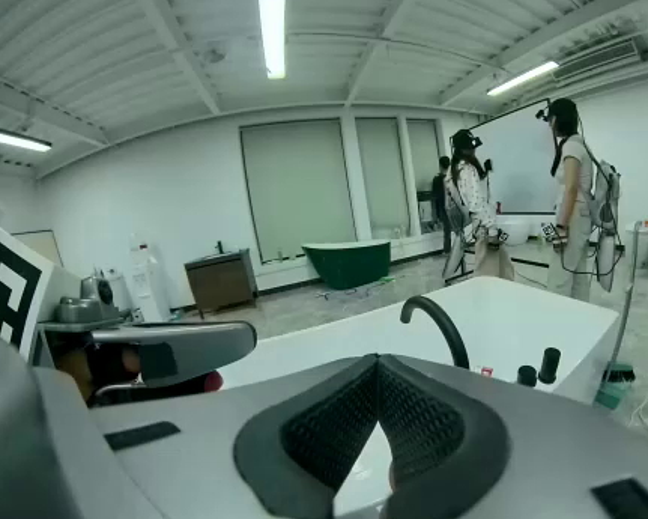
[INFO] the green tub seen at (x=348, y=259) z-depth: 4.0m
[INFO] the point at (x=316, y=56) observed depth: 2.9m
[INFO] camera depth of the point at (x=349, y=218): 4.9m
[INFO] estimated depth of the point at (x=274, y=84): 3.6m
[INFO] distance camera to the point at (x=169, y=265): 4.4m
[INFO] the point at (x=361, y=271)–the green tub seen at (x=348, y=259) distance: 0.4m
[INFO] depth of the point at (x=394, y=143): 4.7m
[INFO] the point at (x=320, y=155) observed depth: 4.6m
